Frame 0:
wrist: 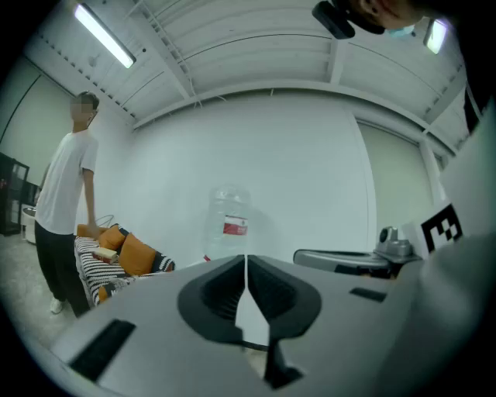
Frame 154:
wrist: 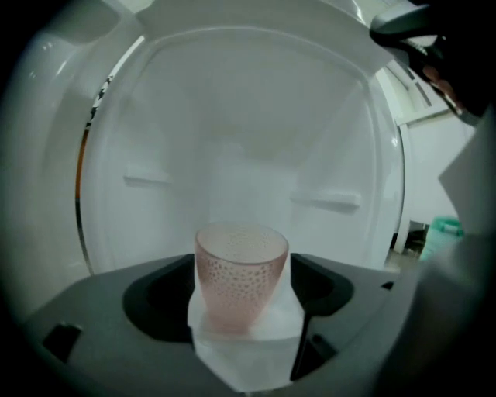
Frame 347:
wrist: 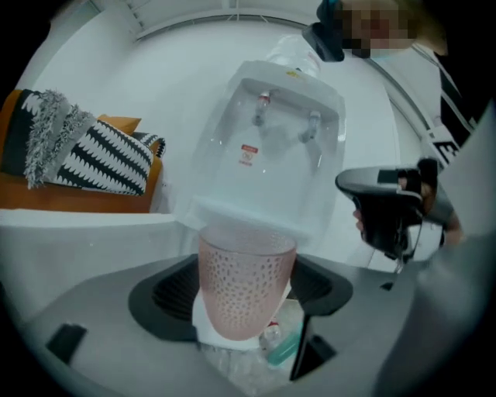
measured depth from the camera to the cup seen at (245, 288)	5.8 cm.
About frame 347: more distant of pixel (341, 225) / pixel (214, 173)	Pixel (341, 225).
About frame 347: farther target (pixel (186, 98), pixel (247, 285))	Pixel (186, 98).
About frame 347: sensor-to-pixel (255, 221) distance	17.4 cm.
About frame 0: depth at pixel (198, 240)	93.2 cm.
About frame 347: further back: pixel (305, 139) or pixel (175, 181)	Pixel (175, 181).
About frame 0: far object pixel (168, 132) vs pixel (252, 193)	Pixel (168, 132).
